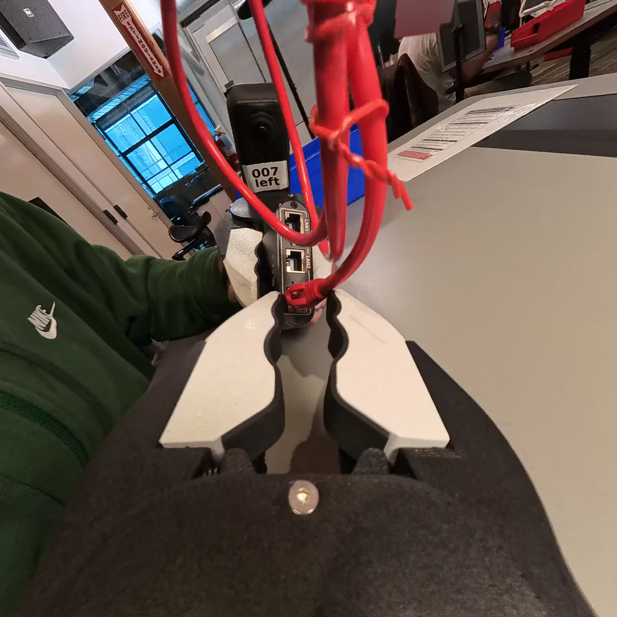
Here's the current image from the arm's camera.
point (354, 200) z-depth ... 0.50m
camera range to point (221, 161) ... 0.13m
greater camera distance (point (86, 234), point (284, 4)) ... point (284, 4)
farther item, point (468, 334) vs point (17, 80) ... point (17, 80)
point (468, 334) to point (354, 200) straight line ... 0.38m
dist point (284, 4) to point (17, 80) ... 4.23m
